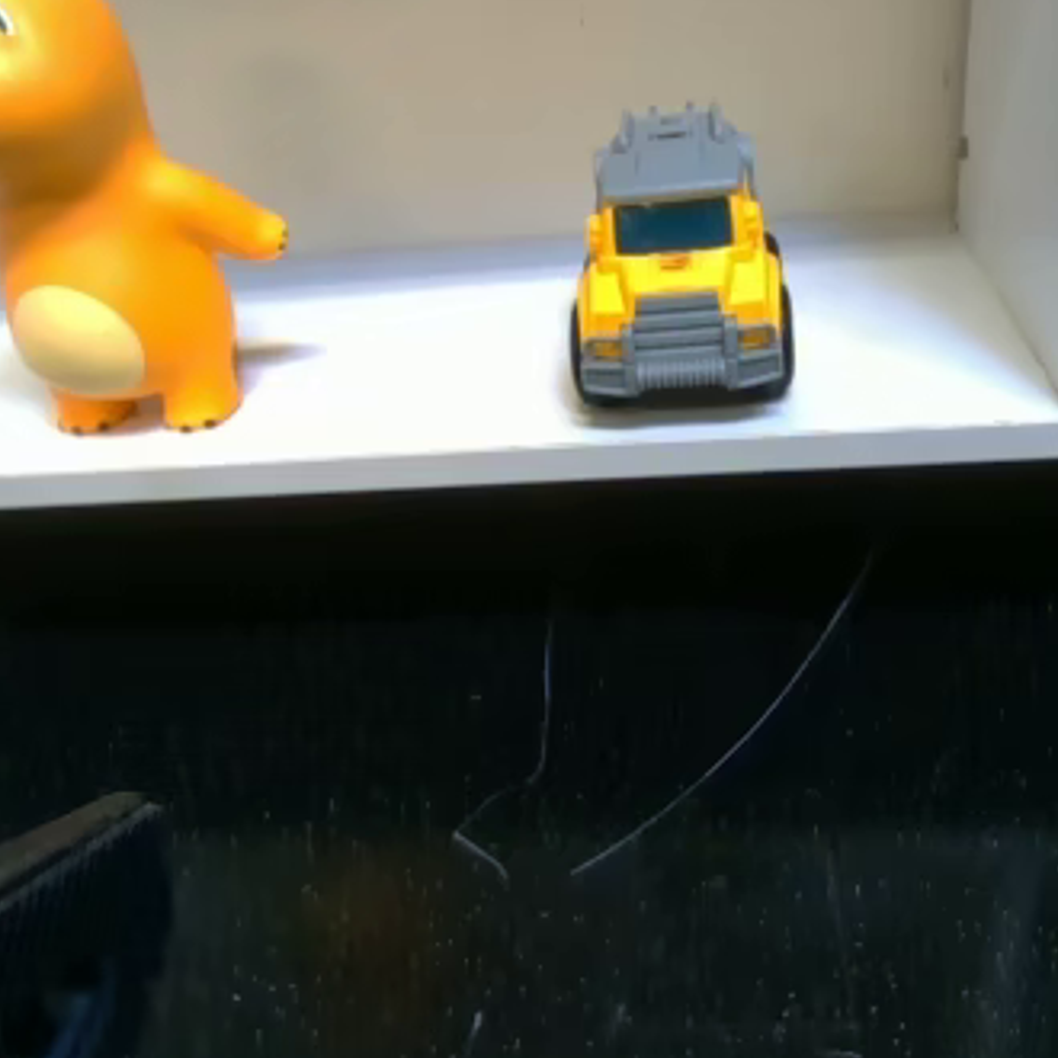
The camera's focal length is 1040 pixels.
Q: Across, is the toy truck bigger than 10 centimeters?
1: No 2: Yes
A: 1
